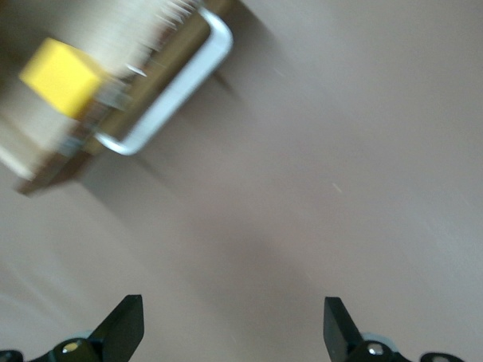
### Please estimate the fingertips' distance from the yellow block.
27cm

### Please estimate the fingertips' distance from the handle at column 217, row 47.
25cm

